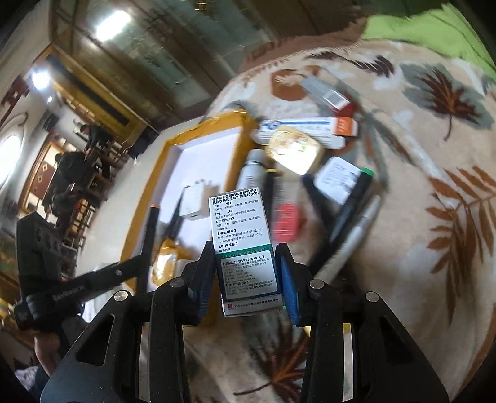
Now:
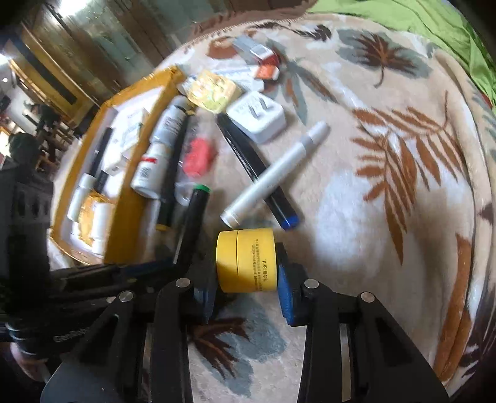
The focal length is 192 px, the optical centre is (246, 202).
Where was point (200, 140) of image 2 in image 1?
[289, 206]
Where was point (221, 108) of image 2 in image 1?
[306, 170]
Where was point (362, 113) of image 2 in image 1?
[437, 183]
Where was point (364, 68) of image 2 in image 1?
[432, 115]
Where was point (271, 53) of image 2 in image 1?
[347, 101]
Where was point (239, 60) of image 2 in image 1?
[311, 105]
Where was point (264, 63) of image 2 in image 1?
[341, 115]
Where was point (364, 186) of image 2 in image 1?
[432, 259]
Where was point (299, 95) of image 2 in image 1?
[379, 156]
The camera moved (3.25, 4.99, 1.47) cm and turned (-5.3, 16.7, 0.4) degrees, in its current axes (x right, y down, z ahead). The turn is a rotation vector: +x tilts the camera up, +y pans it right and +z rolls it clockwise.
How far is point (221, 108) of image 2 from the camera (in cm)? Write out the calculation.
In image 1: (306, 170)
Lens distortion: too large to triangulate
Estimated depth ≈ 19.2 cm
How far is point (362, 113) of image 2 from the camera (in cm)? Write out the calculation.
In image 1: (437, 183)
Lens distortion: too large to triangulate
Estimated depth ≈ 13.7 cm
